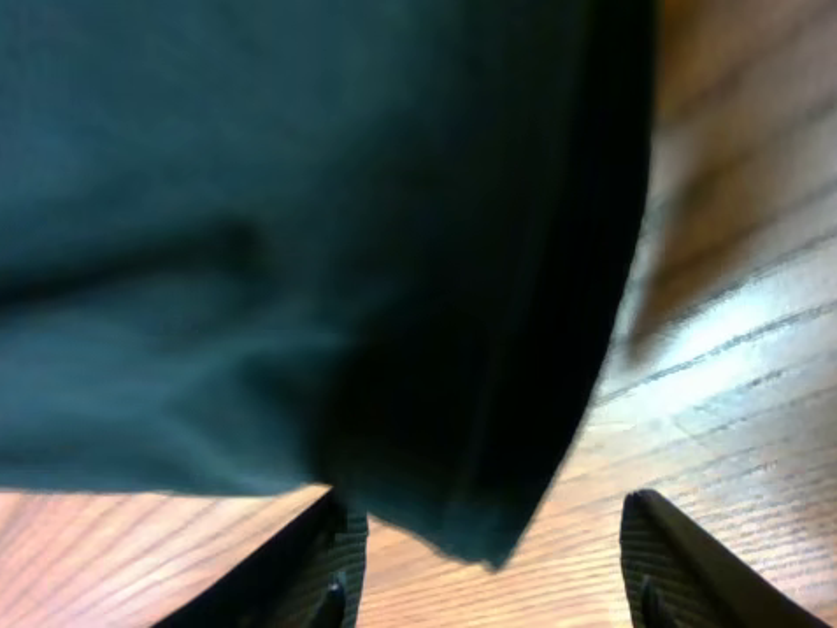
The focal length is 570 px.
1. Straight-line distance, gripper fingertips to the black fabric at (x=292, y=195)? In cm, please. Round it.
6 cm
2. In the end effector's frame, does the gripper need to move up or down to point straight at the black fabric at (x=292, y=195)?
up
